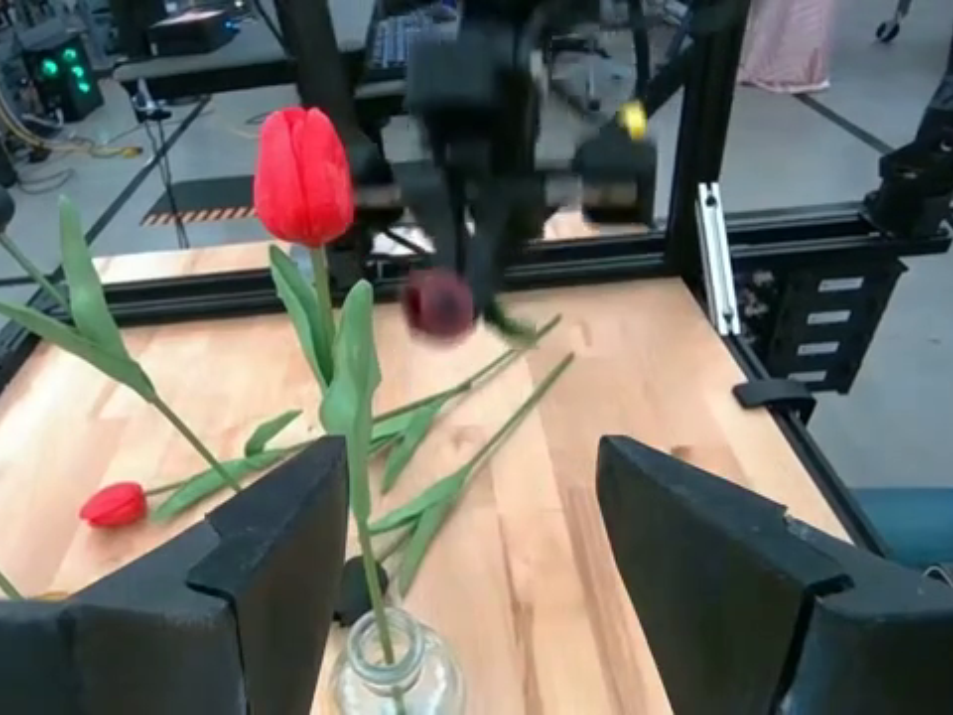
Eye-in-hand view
Estimate the vertical offset, in the end effector's frame, from the end-effector axis to the red tulip near (302, 177).
Estimate: 40 millimeters up.
what's the forward distance to the red tulip near (302, 177) from the fingertips along the approach axis
130 millimeters forward.
How much left-right adjustment before the fingers are lined up with the red tulip near (302, 177)?
Roughly 48 millimeters left.
